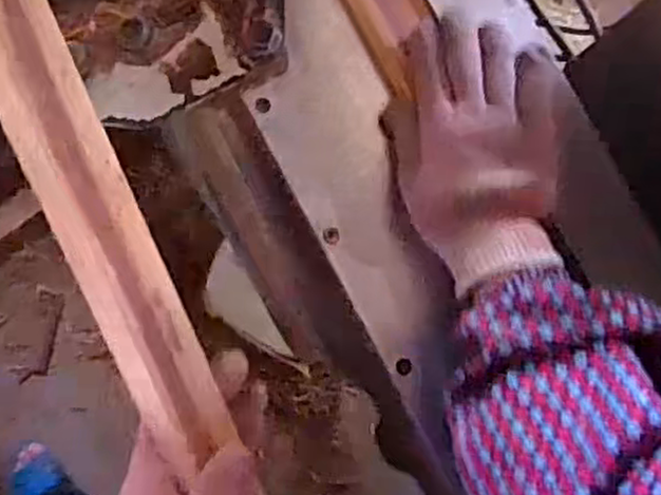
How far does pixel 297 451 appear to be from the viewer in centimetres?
130.8

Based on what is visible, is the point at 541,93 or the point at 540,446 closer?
the point at 540,446

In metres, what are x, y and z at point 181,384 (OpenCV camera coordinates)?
(-0.078, 0.071, 0.388)

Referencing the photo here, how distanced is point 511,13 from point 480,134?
0.102m

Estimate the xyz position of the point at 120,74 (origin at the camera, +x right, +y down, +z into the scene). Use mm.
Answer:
(-139, -114, 493)

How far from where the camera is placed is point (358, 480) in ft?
4.468

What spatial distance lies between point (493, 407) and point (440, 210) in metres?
0.125

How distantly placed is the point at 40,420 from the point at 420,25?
1.189 metres

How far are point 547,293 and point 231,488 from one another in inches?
7.81

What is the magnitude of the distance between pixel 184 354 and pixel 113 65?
8.44 inches

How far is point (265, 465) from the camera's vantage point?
1276mm

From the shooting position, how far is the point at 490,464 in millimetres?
423

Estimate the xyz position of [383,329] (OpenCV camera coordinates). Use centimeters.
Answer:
(3.4, 5.5, 51.5)

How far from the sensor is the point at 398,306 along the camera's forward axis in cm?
52.6

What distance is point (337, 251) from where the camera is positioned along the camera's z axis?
1.689 feet

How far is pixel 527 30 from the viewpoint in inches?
21.07

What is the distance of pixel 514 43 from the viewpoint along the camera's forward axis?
0.527 m

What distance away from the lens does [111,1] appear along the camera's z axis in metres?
0.485

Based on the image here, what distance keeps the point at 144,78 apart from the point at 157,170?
729 millimetres
